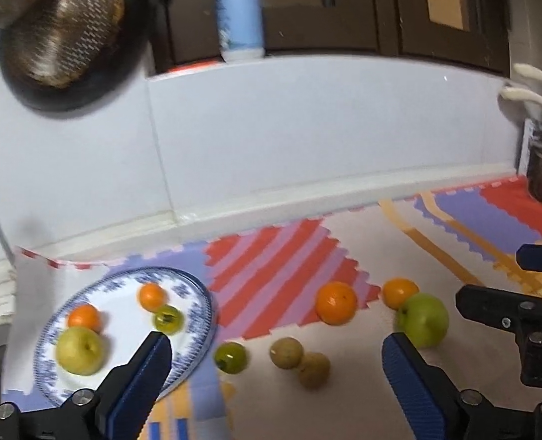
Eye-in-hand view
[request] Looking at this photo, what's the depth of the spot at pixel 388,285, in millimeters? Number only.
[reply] 283
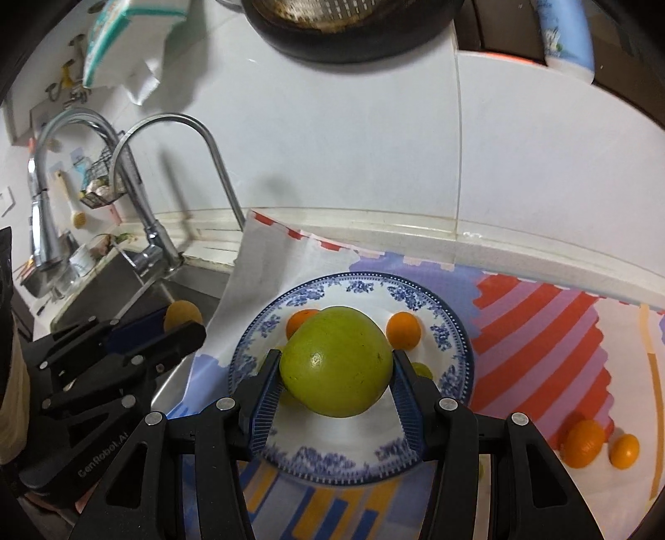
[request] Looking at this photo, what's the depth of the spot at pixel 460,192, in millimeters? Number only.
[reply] 237
